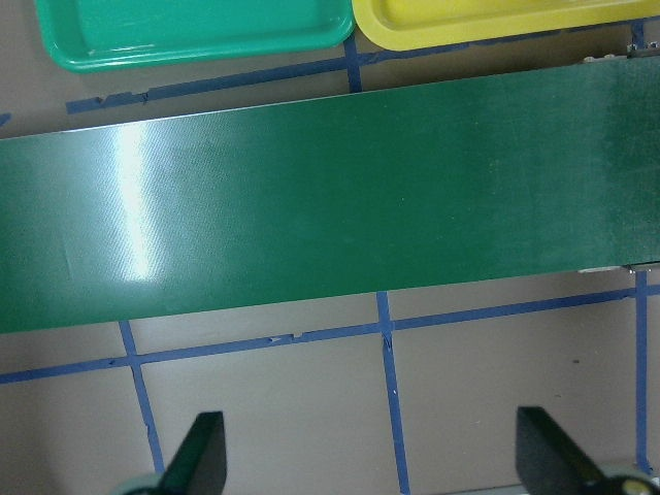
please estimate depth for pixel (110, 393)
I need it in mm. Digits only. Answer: 473
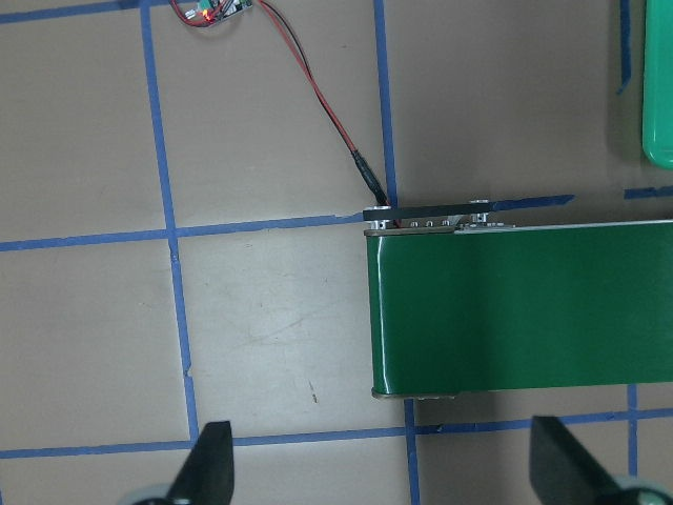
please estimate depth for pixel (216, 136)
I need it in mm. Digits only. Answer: 510
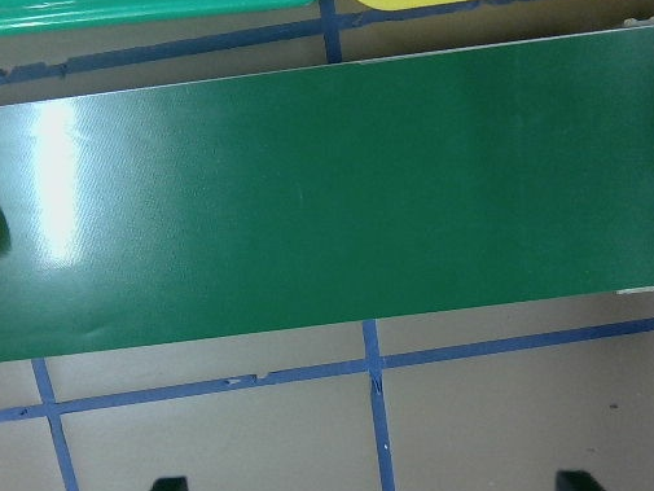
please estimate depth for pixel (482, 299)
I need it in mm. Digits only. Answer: 359
